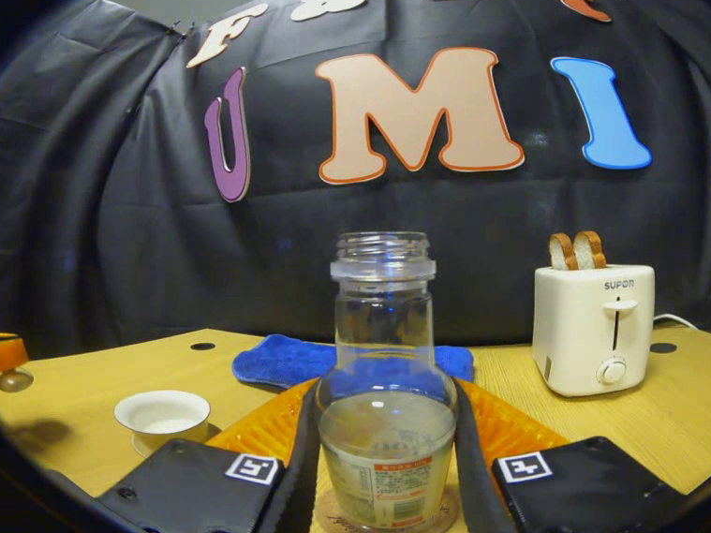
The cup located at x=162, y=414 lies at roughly 20.4 cm from the camera.
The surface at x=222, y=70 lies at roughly 68.3 cm from the camera.
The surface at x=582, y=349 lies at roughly 26.3 cm from the camera.
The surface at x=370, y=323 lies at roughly 10.6 cm from the camera.
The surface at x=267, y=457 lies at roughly 7.4 cm from the camera.
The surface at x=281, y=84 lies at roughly 60.4 cm from the camera.
